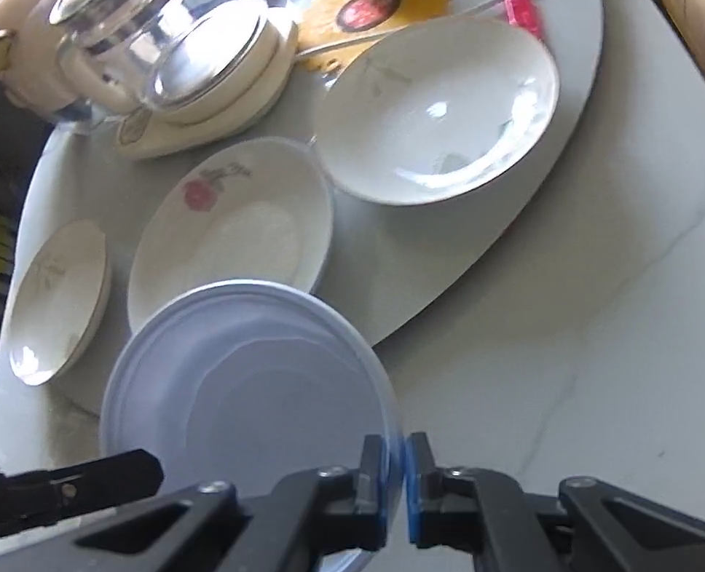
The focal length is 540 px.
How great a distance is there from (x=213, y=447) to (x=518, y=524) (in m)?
0.14

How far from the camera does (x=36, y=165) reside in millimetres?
1733

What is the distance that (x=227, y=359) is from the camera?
0.19 m

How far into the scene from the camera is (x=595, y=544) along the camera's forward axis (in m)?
0.07

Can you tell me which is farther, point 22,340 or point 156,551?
point 22,340

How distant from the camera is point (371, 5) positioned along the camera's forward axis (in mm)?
501

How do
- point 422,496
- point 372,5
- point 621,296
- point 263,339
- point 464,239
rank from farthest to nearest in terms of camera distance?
point 372,5 → point 464,239 → point 621,296 → point 263,339 → point 422,496

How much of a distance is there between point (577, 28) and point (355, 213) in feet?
0.80

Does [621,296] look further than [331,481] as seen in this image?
Yes

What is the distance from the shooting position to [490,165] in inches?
14.00

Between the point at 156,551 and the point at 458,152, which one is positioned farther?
the point at 458,152

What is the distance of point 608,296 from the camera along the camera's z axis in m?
0.32

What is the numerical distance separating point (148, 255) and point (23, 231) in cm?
38.5

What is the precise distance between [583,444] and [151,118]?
51.1 centimetres

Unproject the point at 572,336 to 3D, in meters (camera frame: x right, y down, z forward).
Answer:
(0.137, 0.031, 0.317)

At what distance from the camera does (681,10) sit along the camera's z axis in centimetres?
92.1

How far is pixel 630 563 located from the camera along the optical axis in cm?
5.7

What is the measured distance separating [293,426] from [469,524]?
4.10 inches

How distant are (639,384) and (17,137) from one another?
1957 mm

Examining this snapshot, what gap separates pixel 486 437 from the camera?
318 mm

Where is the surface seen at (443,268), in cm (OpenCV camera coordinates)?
(6.0, -1.2, 35.3)

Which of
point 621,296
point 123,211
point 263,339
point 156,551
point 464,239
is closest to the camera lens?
point 156,551

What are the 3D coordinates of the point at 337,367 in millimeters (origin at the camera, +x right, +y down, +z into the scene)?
(-5, 27, 179)
